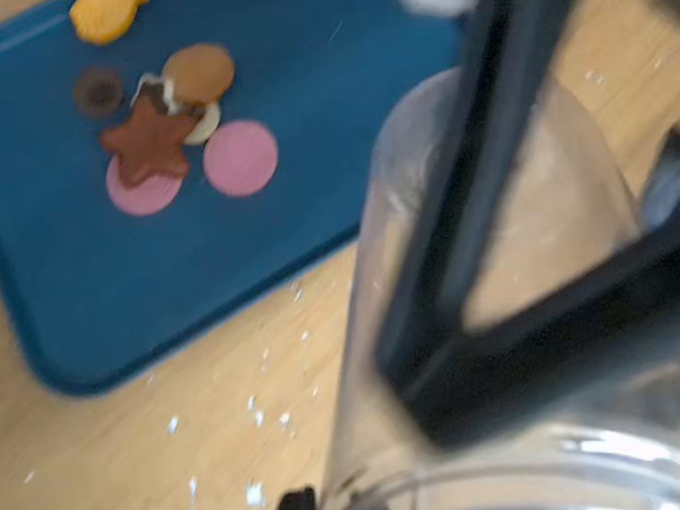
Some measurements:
(1) please estimate depth for the spot at pixel [2, 411]
A rough figure will do. Write numbers in words.
Solution: Three hundred fourteen millimetres.
(2) What's the distance from my viewpoint to the spot at pixel [192, 64]? A rough figure will do. Write numbers in words.
Solution: Three hundred forty-six millimetres.
(3) Distance of the spot at pixel [11, 65] relative to the spot at pixel [41, 422]? A rough figure will do. Write numbers in words.
Solution: One hundred ninety-eight millimetres.
(4) Where along the depth axis is the spot at pixel [163, 219], counting from the camera? A rough figure will do. Write numbers in words.
Solution: Three hundred thirty-five millimetres.
(5) For this image, determine the depth of the spot at pixel [41, 422]. A rough figure will do. Write numbers in words.
Solution: Three hundred fourteen millimetres.
(6) the depth at the spot at pixel [12, 475]? A rough figure will do. Write numbers in words.
Solution: Three hundred nine millimetres.
